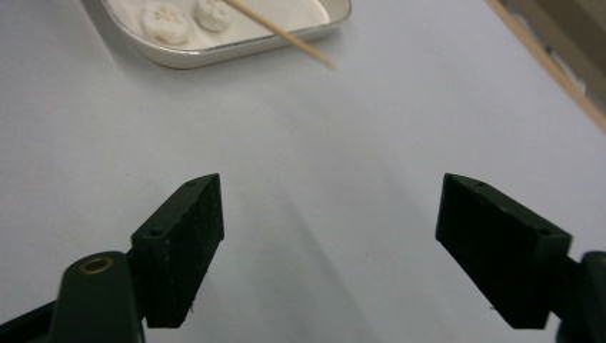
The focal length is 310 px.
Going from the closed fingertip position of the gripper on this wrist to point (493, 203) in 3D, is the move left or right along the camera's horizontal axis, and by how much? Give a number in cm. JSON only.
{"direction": "right", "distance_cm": 3.7}

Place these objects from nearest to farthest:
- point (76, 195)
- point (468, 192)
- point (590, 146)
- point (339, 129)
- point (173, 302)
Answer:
1. point (173, 302)
2. point (468, 192)
3. point (76, 195)
4. point (339, 129)
5. point (590, 146)

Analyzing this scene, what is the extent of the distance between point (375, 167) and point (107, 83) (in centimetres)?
14.2

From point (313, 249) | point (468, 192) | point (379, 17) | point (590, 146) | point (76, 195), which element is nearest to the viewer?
point (468, 192)

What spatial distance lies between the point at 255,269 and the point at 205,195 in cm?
6.2

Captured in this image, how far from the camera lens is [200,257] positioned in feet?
0.252

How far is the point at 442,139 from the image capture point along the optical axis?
0.212 meters

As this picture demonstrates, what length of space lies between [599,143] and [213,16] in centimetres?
35.6

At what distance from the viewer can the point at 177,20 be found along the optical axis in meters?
0.159

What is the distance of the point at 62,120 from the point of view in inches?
5.10

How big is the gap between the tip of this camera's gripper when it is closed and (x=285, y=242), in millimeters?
42

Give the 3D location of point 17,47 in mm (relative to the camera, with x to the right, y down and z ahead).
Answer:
(-125, -54, 136)

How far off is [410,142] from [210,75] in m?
0.127

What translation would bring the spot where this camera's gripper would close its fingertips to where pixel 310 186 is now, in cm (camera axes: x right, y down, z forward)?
(-0.5, 0.1, 4.6)

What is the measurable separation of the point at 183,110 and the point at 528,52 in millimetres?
358

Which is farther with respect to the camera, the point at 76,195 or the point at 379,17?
the point at 379,17

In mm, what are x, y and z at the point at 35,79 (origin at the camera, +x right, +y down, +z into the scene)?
(-115, -40, 133)

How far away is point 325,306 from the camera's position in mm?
134

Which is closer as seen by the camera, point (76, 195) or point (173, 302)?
point (173, 302)

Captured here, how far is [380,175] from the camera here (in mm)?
178

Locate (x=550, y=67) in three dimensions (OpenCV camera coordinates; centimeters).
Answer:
(26.6, -11.0, 33.0)

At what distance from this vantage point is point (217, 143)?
0.151 metres

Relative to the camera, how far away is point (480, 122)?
238mm

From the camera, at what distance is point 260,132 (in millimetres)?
162

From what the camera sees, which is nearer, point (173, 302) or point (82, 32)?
point (173, 302)

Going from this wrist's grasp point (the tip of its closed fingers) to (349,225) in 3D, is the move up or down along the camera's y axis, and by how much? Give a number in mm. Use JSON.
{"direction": "down", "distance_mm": 21}

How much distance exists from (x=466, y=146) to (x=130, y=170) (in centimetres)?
20.8
